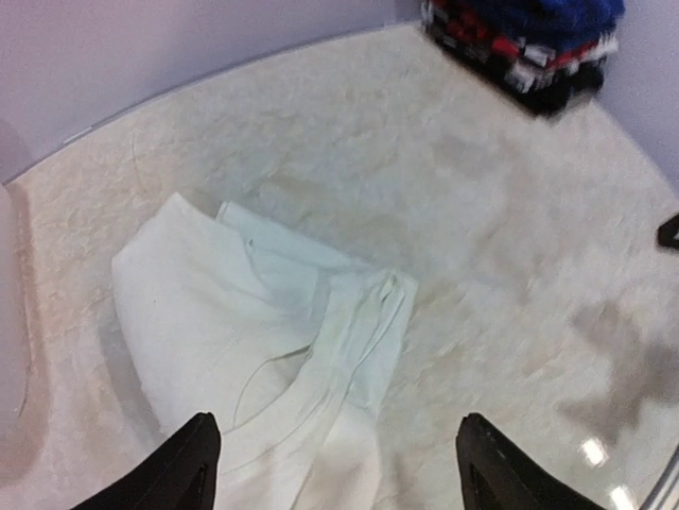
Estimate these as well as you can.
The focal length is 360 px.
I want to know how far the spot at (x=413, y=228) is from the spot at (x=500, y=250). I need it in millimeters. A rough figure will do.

91 mm.

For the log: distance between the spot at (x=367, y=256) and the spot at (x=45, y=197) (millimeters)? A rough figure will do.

370 mm.

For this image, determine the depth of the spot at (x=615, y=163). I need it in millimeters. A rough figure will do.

416 mm.

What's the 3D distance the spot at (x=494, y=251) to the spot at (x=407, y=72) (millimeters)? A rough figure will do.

275 mm.

